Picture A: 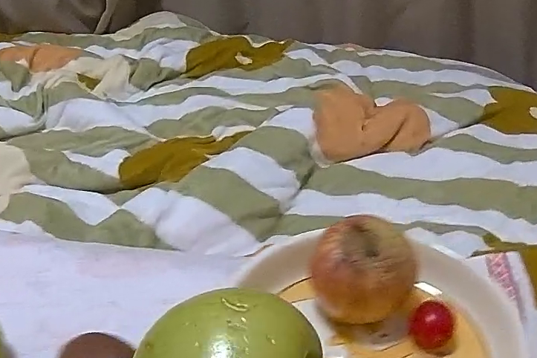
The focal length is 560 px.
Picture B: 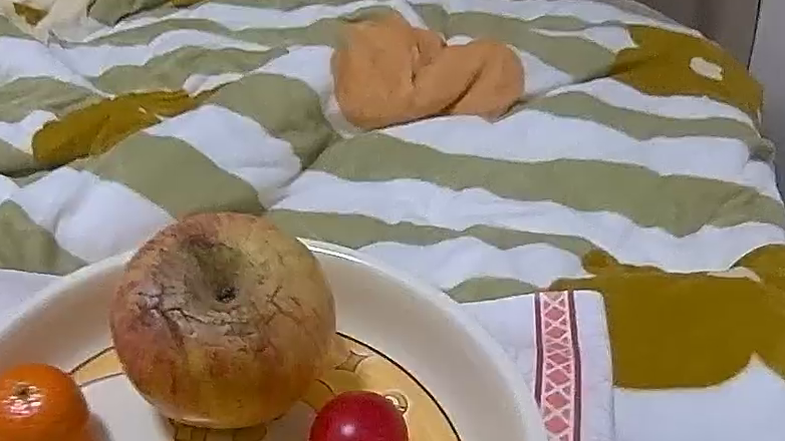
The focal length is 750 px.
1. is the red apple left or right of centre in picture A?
Right.
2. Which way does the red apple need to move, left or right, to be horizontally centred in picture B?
Right.
